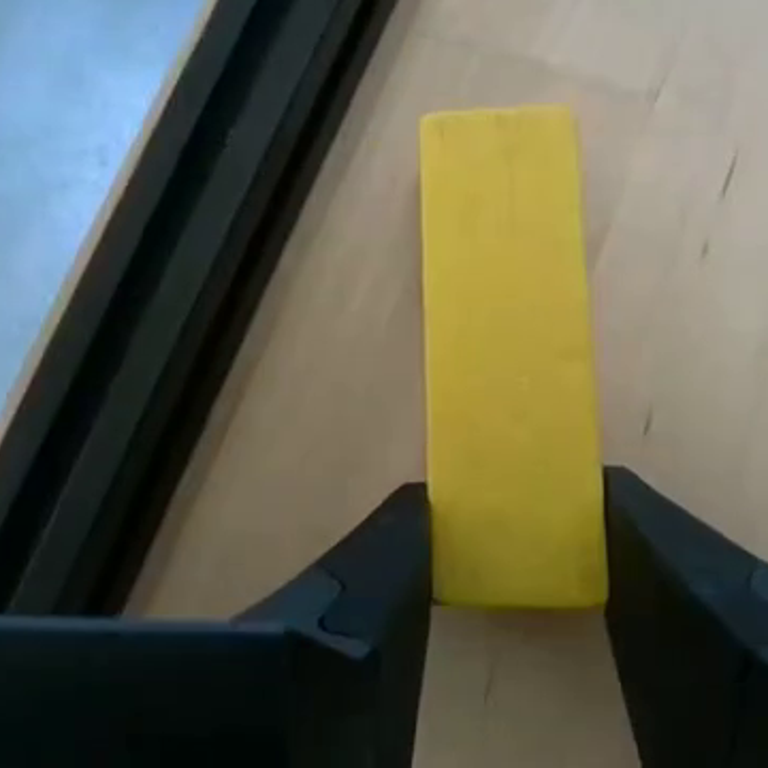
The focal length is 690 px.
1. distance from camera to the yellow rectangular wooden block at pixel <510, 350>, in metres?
0.101 metres
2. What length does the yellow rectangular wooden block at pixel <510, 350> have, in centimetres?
7.5 centimetres
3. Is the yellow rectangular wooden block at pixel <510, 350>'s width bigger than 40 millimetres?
nope
